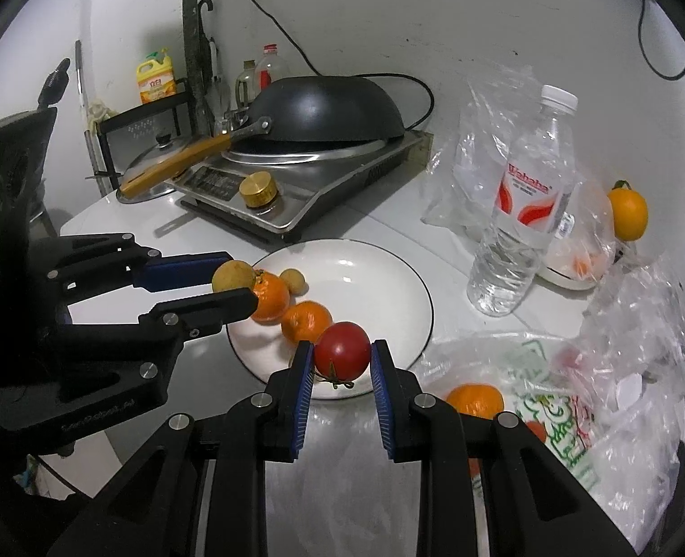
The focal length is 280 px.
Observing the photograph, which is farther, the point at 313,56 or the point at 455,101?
the point at 313,56

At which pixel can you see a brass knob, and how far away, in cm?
(257, 189), 26.2 cm

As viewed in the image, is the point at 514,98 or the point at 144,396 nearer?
the point at 144,396

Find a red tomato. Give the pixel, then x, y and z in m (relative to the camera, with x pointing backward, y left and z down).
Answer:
(342, 350), at (-0.111, 0.000, 0.029)

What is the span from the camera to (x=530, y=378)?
0.633 feet

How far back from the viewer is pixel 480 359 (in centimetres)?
18.3

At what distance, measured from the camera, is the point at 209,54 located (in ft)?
2.16

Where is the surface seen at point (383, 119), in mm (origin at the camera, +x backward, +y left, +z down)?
(-395, -67, -258)

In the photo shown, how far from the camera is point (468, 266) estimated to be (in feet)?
1.04

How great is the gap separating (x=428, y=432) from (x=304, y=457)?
138mm

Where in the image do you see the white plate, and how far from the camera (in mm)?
(381, 268), 278 mm

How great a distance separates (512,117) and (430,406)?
1.007 ft

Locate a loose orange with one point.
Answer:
(475, 399)

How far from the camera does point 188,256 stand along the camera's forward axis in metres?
0.14

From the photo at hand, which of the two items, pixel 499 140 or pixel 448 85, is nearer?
pixel 499 140

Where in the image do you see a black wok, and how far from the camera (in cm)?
[323, 111], 35.5 cm

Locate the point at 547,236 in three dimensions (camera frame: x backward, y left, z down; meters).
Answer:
(-0.184, -0.172, -0.034)

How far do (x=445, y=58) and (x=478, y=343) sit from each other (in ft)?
1.77

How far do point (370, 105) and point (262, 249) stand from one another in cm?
28.2

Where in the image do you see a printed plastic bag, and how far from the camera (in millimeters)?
(560, 412), 171 millimeters

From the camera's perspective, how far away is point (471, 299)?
10.80 inches

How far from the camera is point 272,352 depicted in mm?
223

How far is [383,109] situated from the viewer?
394 millimetres
